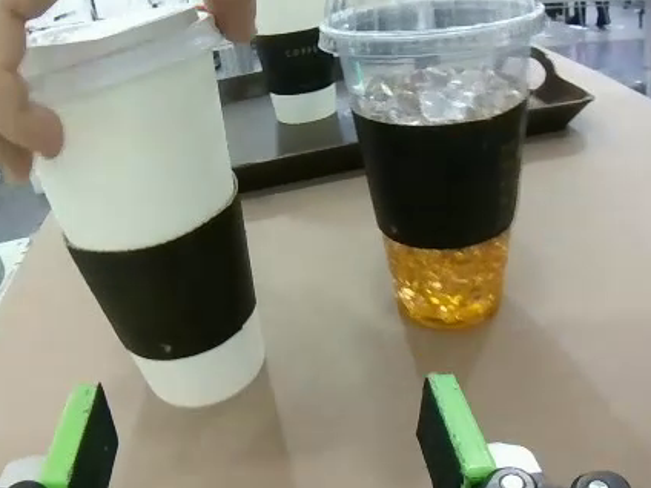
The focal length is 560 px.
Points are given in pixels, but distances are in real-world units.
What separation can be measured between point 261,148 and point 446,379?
15.87 inches

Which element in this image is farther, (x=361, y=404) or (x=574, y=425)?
(x=361, y=404)

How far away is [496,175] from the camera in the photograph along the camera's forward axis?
215mm

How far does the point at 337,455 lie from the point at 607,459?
4.23 inches

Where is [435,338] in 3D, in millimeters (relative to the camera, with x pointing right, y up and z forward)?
(53, -46, 262)

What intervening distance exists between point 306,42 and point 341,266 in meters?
0.246

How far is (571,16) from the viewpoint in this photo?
178.14 inches

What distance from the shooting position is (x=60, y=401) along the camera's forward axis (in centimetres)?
25.8

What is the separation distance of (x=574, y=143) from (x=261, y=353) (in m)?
0.317

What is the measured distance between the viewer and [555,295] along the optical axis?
273 millimetres

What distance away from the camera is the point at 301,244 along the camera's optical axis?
0.354 m

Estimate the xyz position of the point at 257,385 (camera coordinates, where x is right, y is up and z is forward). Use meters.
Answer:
(-0.032, -0.066, 0.253)

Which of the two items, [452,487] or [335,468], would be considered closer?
[452,487]

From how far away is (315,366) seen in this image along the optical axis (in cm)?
26.0

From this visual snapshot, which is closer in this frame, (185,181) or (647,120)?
(185,181)

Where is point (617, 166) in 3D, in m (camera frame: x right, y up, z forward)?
(0.222, 0.057, 0.380)

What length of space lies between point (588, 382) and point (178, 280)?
0.581ft

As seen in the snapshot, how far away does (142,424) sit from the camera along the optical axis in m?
0.240

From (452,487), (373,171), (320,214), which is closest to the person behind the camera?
(452,487)

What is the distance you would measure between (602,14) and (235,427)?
539.0 cm

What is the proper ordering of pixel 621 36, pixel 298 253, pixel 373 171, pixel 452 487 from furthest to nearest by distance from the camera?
1. pixel 621 36
2. pixel 298 253
3. pixel 373 171
4. pixel 452 487

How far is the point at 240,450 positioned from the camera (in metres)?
0.222

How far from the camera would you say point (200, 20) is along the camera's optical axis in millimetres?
174
